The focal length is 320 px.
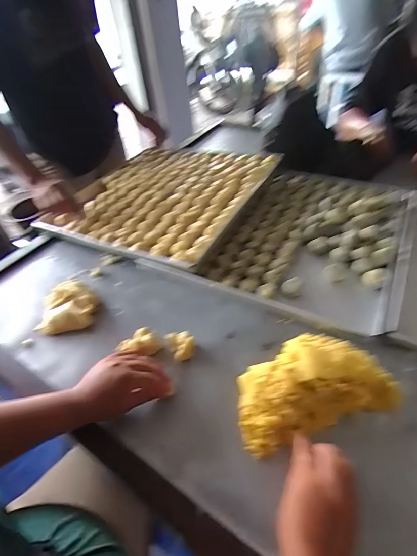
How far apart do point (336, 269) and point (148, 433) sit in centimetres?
46.5

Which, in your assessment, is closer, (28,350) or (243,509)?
(243,509)

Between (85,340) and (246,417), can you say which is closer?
(246,417)

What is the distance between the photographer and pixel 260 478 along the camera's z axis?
1.373 ft

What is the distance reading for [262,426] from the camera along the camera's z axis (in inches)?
17.75

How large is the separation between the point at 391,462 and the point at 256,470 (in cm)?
17.7

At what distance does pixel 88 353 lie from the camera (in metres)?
0.602

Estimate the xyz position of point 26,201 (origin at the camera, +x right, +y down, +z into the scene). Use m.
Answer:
(-1.030, -0.433, 1.828)

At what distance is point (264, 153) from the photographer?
0.969m

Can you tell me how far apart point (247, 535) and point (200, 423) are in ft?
0.480

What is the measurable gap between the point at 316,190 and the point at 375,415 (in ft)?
1.951

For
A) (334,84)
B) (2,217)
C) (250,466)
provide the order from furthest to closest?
1. (334,84)
2. (2,217)
3. (250,466)

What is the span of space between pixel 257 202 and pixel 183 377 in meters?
0.472

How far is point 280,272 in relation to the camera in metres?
0.658

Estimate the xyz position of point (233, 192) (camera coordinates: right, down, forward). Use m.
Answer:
(0.062, -0.213, 0.805)

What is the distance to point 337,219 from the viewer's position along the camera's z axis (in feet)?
2.460

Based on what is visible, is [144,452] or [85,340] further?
[85,340]

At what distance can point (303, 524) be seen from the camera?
34.4 cm

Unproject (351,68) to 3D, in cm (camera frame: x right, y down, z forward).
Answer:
(95.2, -138.9, 214.9)

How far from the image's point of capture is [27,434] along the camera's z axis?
431mm

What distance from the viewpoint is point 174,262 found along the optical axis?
656mm

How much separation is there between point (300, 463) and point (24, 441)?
357mm

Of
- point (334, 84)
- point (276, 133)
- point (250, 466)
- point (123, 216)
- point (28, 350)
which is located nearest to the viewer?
point (250, 466)
